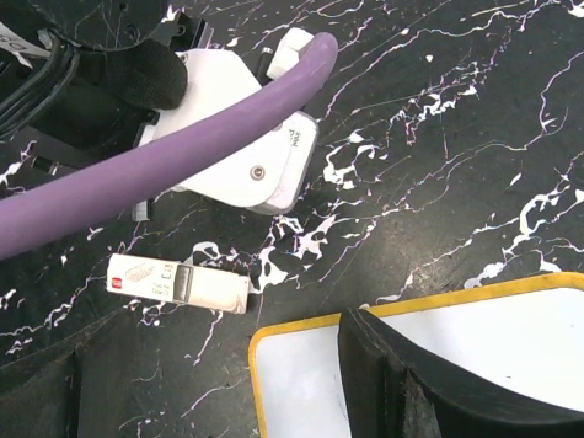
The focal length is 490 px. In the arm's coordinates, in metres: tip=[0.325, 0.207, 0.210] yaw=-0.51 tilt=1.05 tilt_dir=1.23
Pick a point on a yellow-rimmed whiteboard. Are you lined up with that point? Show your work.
Yellow-rimmed whiteboard: pixel (553, 337)
Where the gripper would land if it went straight down: (237, 317)
Offset right in the image ~ 0.107 m
Offset up in the image ~ -0.007 m
Image right, in the arm's axes = (cos(yaw), sin(yaw)) = (cos(-0.51), sin(-0.51)) = (0.873, -0.488)
Image up, in the arm's axes = (-sin(yaw), cos(yaw)) = (0.488, 0.873)
Move = offset right * image right + offset up * image up = 0.107 * (0.873, -0.488) + (-0.007) * (0.488, 0.873) = (0.090, -0.058) m
New position = tip + move = (0.325, 0.207) + (0.090, -0.058) = (0.415, 0.149) m
Length of the move = sqrt(0.090**2 + (-0.058)**2) = 0.107 m
Lined up (within 0.02 m)? 0.107 >= 0.02, so no
